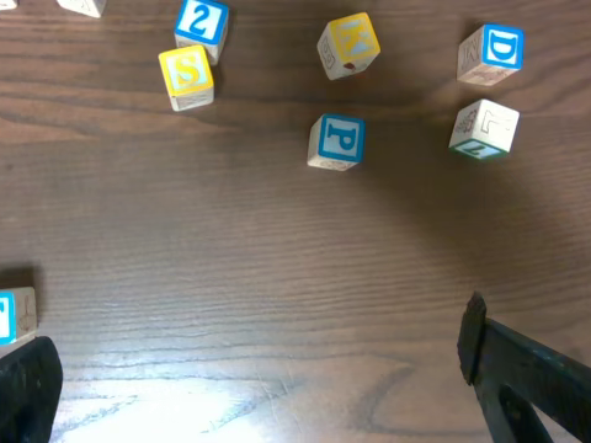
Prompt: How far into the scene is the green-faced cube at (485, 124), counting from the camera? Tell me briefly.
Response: The green-faced cube at (485, 124) is at a depth of 27.6 cm.

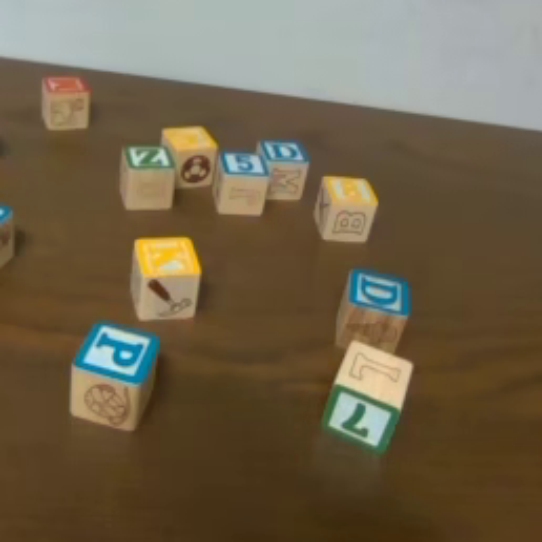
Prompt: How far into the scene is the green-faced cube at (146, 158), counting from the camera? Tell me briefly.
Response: The green-faced cube at (146, 158) is at a depth of 42.7 cm.

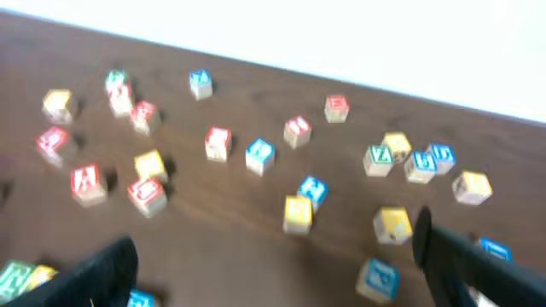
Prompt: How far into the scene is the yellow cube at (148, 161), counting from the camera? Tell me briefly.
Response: The yellow cube at (148, 161) is at a depth of 35.4 cm.

